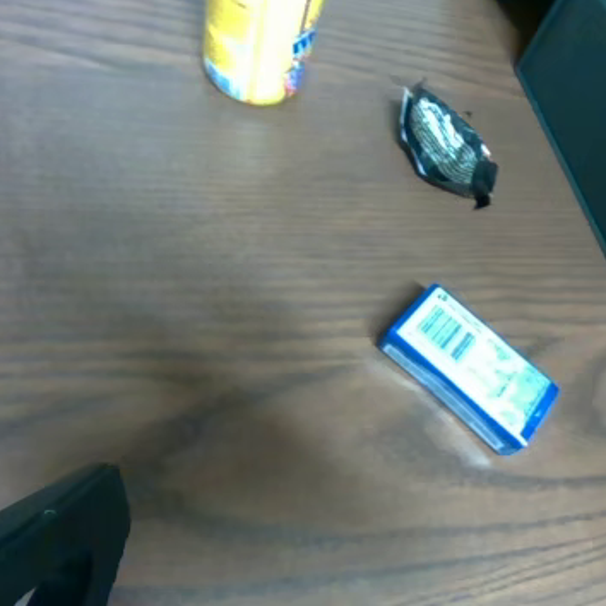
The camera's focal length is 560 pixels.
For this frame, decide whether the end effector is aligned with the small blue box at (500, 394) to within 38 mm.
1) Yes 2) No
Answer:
2)
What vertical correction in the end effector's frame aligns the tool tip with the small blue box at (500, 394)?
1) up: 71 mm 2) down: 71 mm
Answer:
2)
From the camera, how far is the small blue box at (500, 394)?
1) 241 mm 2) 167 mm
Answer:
1)
